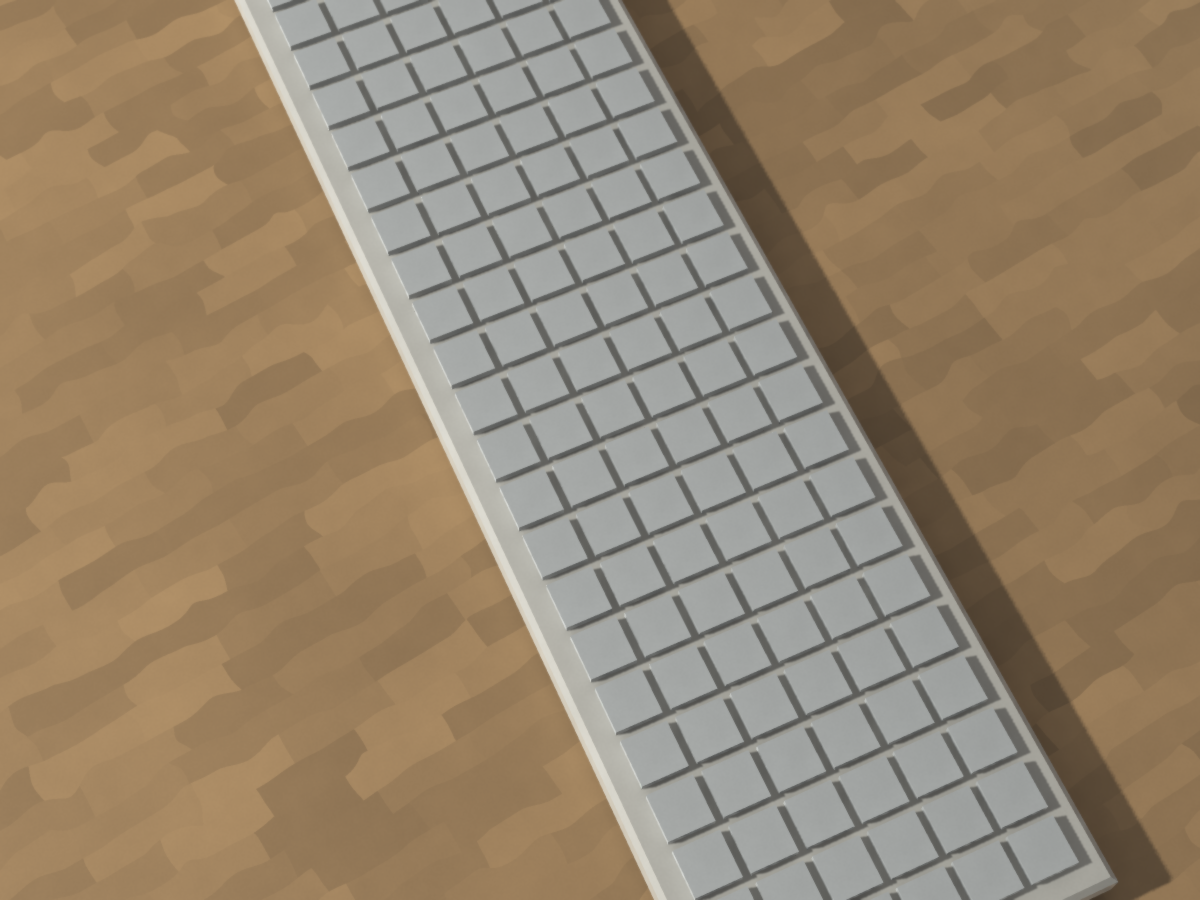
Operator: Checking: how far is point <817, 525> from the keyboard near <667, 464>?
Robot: roughly 5.3cm
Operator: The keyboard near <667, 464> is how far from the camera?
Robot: roughly 68.7cm
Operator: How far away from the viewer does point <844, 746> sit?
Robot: roughly 64.7cm
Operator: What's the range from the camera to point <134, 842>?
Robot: roughly 64.9cm
